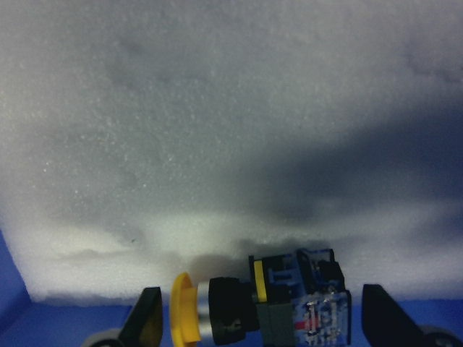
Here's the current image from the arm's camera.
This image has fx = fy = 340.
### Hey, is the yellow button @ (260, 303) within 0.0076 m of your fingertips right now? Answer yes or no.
No

